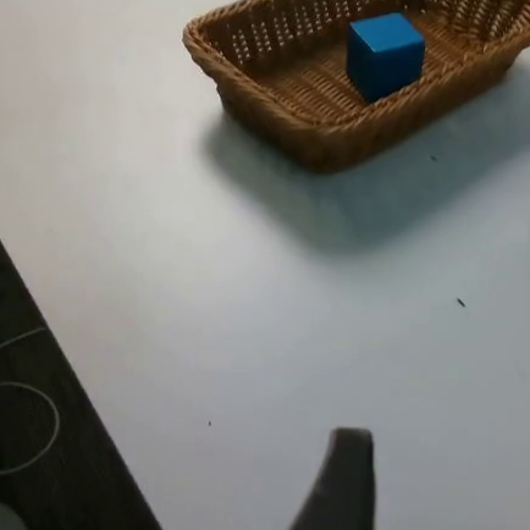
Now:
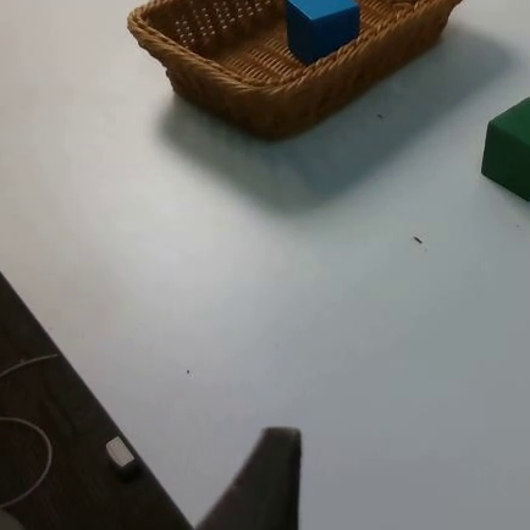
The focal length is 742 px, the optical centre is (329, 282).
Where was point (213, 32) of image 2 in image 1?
[269, 48]
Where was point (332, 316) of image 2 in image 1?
[366, 381]
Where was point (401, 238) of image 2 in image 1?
[444, 296]
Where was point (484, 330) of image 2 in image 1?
[522, 416]
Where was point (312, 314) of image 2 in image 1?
[345, 376]
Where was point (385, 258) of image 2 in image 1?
[426, 320]
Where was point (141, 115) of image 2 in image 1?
[188, 129]
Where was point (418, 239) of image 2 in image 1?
[461, 302]
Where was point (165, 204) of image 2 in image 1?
[204, 233]
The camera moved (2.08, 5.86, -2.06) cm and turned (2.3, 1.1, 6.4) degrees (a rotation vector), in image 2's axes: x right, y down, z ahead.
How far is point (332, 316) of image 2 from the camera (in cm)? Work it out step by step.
Same point in image 1: (366, 381)
Lens distortion: small
Without the rotation = (366, 381) rotated by (-2.3, -1.1, -6.4) degrees = (364, 407)
Disparity in y = 407 - 316 = 91 px
Pixels from centre = 407 - 282 = 125 px
Depth = (focal length × move down - pixels from centre × move ahead) / disparity = (742 × 5.86 - 125 × (-2.06)) / 91 = (4348.12 - (-257.5)) / 91 = 4605.62 / 91 = 50.6 cm
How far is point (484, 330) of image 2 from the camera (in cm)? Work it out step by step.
Same point in image 1: (522, 416)
Lens distortion: small
Without the rotation = (522, 416) rotated by (-2.3, -1.1, -6.4) degrees = (524, 424)
Disparity in y = 424 - 330 = 94 px
Pixels from centre = 424 - 282 = 142 px
Depth = (focal length × move down - pixels from centre × move ahead) / disparity = (742 × 5.86 - 142 × (-2.06)) / 94 = (4348.12 - (-292.52)) / 94 = 4640.64 / 94 = 49.4 cm
